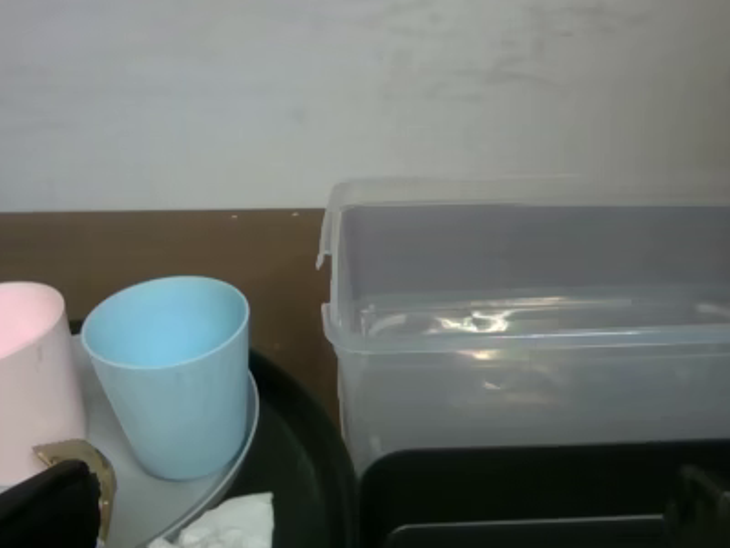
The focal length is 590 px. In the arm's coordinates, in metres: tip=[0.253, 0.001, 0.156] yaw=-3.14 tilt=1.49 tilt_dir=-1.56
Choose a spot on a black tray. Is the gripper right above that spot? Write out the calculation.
Black tray: pixel (499, 525)
Where the gripper would land: below the image
Error right in the image ≈ 0.054 m
Error up in the image ≈ 0.126 m
Image right, in the arm's axes = (cos(yaw), sin(yaw)) = (cos(-3.14), sin(-3.14)) = (-1.000, -0.002)
Image up, in the arm's axes = (-sin(yaw), cos(yaw)) = (0.002, -1.000)
Move = error right × image right + error up × image up = 0.054 × (-1.000, -0.002) + 0.126 × (0.002, -1.000) = (-0.054, -0.126) m
New position = tip + move = (0.253, 0.001) + (-0.054, -0.126) = (0.199, -0.125) m
Length of the move = √((-0.054)² + (-0.126)²) = 0.137 m
Lined up (within 0.02 m)? 0.137 ≥ 0.02, so no
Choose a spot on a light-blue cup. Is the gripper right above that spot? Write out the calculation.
Light-blue cup: pixel (166, 331)
Where the gripper would land: below the image
Error right in the image ≈ -0.118 m
Error up in the image ≈ 0.196 m
Image right, in the arm's axes = (cos(yaw), sin(yaw)) = (cos(-3.14), sin(-3.14)) = (-1.000, -0.002)
Image up, in the arm's axes = (-sin(yaw), cos(yaw)) = (0.002, -1.000)
Move = error right × image right + error up × image up = -0.118 × (-1.000, -0.002) + 0.196 × (0.002, -1.000) = (0.118, -0.196) m
New position = tip + move = (0.253, 0.001) + (0.118, -0.196) = (0.371, -0.195) m
Length of the move = √(0.118² + (-0.196)²) = 0.229 m
Lined up (within 0.02 m)? 0.229 ≥ 0.02, so no
